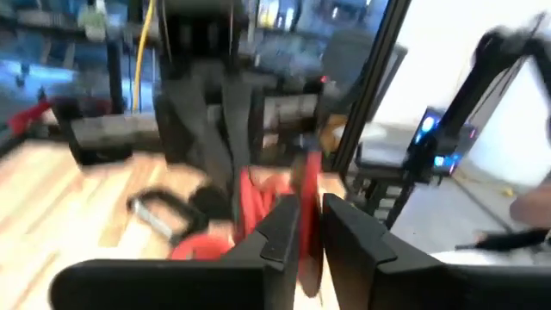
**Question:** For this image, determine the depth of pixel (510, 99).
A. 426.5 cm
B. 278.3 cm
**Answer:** B.

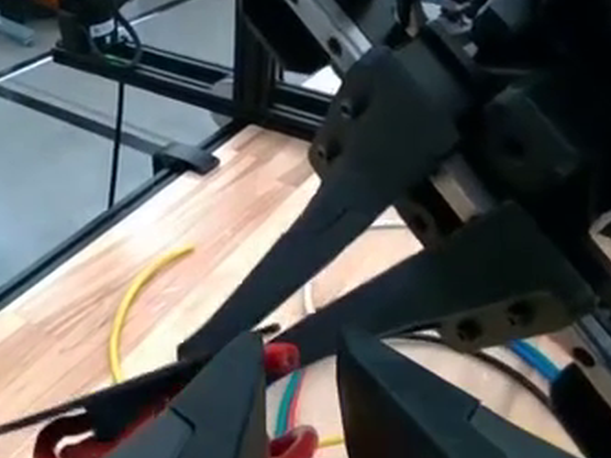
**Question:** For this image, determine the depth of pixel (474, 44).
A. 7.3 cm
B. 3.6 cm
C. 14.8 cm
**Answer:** C.

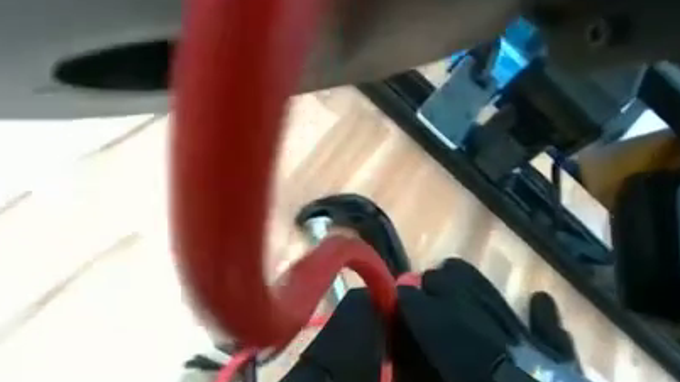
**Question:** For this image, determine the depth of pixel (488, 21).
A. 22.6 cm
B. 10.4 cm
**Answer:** B.

